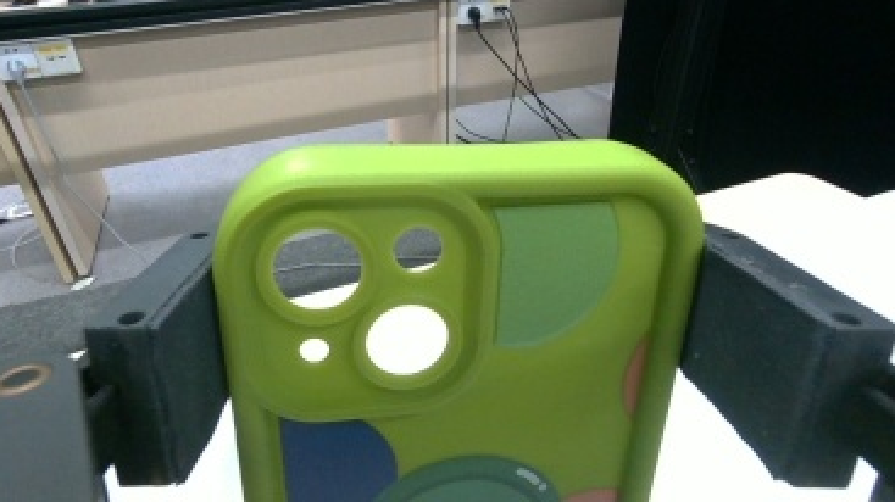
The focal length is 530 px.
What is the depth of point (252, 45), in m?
1.44
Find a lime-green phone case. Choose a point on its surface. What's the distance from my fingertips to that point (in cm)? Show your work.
Where the fingertips would meet: at (457, 245), depth ≈ 11.4 cm
Lime-green phone case: at (518, 417), depth ≈ 9.0 cm
Forward = object depth - fingertip depth = 9.0 - 11.4 = -2.4 cm
Right of the fingertips ≈ 0.9 cm
Down from the fingertips ≈ 2.8 cm
Straight-line distance = √(forward² + right² + down²) = √((-2.4)² + 0.9² + 2.8²) = 3.8 cm
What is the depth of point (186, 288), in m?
0.07
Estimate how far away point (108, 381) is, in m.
0.07
